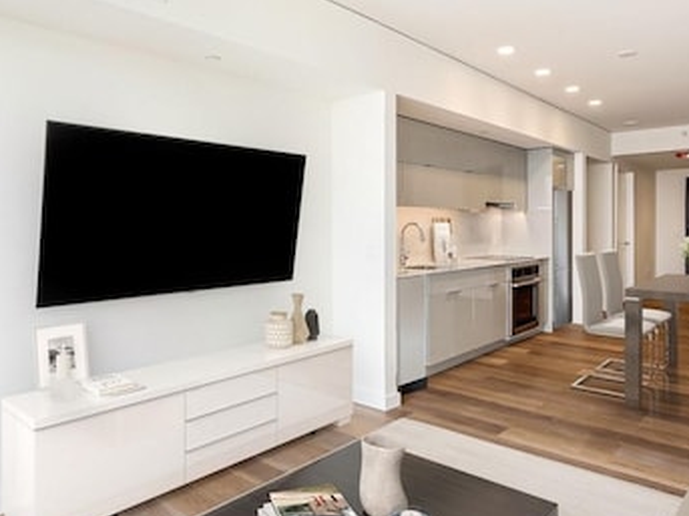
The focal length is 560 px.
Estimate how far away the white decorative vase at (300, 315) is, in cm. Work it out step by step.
Opposite edges: (296, 291), (301, 344)
Real size ≈ 33.5 cm
Apparent size = sqrt((301 - 296)^2 + (344 - 291)^2) = 53 px
Distance from the camera = focal length * real size / apparent size = 560 * 33.5 / 53 = 354.0 cm
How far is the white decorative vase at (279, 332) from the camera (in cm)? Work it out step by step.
Opposite edges: (279, 310), (279, 348)
Real size ≈ 23.3 cm
Apparent size = 348 - 310 = 38 px
Distance from the camera = focal length * real size / apparent size = 560 * 23.3 / 38 = 343.4 cm
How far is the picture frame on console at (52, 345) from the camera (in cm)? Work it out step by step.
Opposite edges: (46, 326), (46, 386)
Real size ≈ 27.8 cm
Apparent size = 386 - 326 = 60 px
Distance from the camera = focal length * real size / apparent size = 560 * 27.8 / 60 = 259.5 cm
